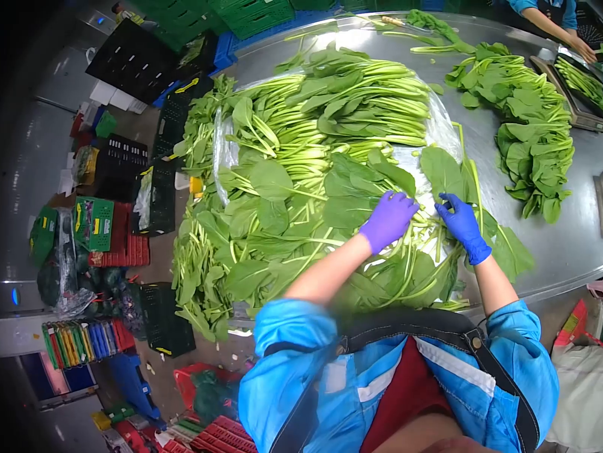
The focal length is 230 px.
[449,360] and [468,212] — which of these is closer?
[449,360]

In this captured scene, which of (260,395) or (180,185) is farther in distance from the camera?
(180,185)

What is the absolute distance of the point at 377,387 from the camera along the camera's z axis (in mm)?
172

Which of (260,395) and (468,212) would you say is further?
(468,212)

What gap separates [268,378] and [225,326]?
2.552 ft

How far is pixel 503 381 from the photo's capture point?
0.13m

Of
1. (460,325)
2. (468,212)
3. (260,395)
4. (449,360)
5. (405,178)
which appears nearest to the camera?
(449,360)

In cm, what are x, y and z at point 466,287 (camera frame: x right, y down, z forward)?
(39.3, 14.2, 44.1)

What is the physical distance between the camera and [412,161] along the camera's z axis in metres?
0.53

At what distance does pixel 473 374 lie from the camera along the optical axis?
0.455 ft

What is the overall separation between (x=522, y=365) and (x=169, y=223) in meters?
2.10

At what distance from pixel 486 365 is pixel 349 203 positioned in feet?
1.43

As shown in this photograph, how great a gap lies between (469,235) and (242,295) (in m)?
0.57

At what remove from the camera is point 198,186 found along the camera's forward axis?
1038mm

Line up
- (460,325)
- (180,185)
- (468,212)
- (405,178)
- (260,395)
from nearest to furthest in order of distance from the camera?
(260,395) < (460,325) < (468,212) < (405,178) < (180,185)

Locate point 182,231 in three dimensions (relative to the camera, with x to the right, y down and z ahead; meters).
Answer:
(-0.519, 0.016, 0.917)

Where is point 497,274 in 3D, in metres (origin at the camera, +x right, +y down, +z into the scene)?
(0.344, 0.079, 0.295)

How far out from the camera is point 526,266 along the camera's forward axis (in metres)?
0.37

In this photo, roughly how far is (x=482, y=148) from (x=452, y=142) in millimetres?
112

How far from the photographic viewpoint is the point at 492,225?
0.43 m

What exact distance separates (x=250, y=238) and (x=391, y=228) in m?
0.35

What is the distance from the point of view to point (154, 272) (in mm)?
2111

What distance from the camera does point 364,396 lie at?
16.4 cm
